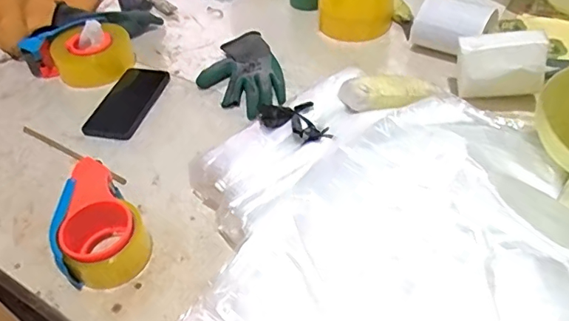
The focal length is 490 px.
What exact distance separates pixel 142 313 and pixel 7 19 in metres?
0.630

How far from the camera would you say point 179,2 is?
1.017 meters

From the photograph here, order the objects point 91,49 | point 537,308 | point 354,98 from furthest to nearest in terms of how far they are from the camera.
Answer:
point 91,49 → point 354,98 → point 537,308

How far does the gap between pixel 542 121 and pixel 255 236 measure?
37.4 cm

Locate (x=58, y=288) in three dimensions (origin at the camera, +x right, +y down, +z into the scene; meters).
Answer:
(-0.255, 0.145, 0.548)

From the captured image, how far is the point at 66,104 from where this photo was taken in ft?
2.570

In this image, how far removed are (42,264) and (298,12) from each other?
2.326 feet

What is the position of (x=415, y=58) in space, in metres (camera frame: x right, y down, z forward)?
(0.236, -0.184, 0.876)

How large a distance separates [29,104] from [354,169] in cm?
55.9

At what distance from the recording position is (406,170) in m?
0.570

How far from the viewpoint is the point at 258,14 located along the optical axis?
1.004 meters

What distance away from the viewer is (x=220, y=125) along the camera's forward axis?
0.741 meters

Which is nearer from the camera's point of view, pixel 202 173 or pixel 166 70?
pixel 202 173

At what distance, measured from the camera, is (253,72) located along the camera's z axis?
0.796 m

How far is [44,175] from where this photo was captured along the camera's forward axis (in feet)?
2.232

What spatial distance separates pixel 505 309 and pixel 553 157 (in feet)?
0.823

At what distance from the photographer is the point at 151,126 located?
0.747 m

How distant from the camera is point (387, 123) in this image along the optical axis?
0.634 m

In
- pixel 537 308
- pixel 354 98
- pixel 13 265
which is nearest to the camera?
pixel 537 308

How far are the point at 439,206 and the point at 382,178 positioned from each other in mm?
71

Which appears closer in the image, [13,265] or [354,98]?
[13,265]

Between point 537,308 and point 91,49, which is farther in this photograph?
point 91,49

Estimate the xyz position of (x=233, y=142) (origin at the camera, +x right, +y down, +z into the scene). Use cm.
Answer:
(-6.6, -2.3, 62.5)
